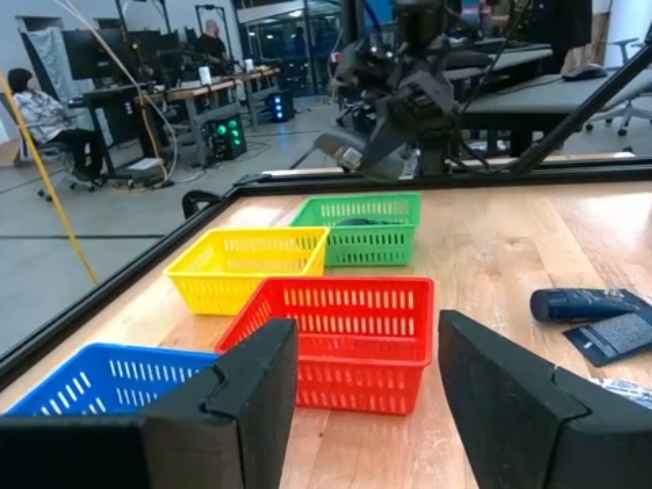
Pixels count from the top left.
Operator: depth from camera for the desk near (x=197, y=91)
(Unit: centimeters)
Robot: 309.0
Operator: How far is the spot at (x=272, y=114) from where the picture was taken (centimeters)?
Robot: 421.1
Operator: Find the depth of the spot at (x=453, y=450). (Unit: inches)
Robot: 11.1
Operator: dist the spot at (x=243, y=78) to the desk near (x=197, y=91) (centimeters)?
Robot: 53.1
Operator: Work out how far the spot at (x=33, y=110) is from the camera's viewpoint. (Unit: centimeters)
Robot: 337.1
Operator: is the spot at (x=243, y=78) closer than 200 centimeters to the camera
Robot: No
